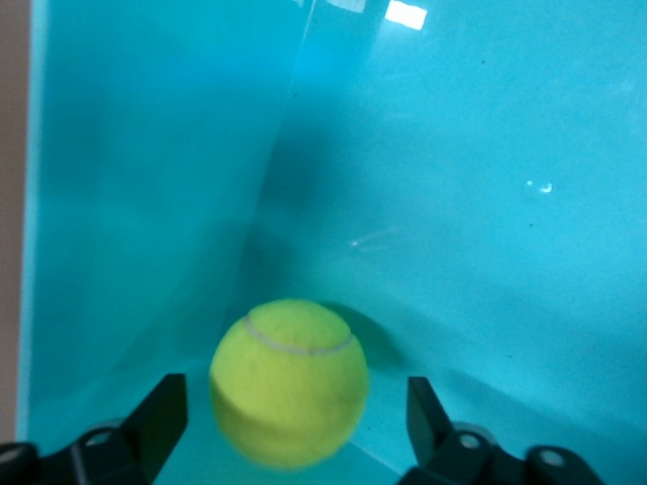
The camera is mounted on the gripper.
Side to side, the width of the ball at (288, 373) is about 6.3 cm.
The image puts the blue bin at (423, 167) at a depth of 15.9 cm.
